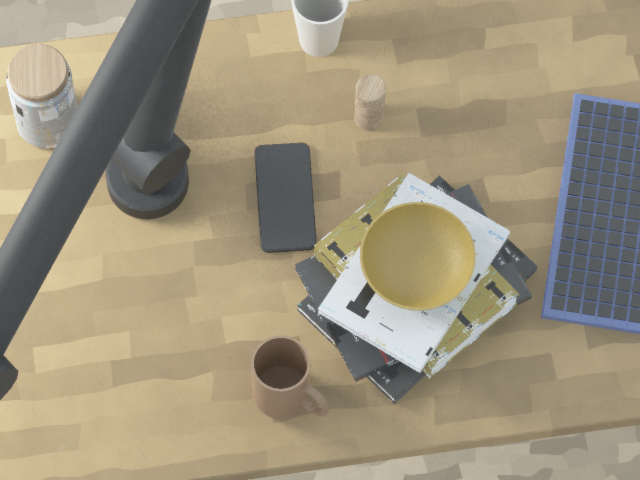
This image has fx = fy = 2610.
**Question:** Estimate the cylinder's real width, not how big it looks in the image. Tell me briefly.
**Answer:** My estimate is 0.1 feet.

**Question:** Please check if the bowl's width goes beyond 0.28 feet. Answer yes or no.
**Answer:** Yes

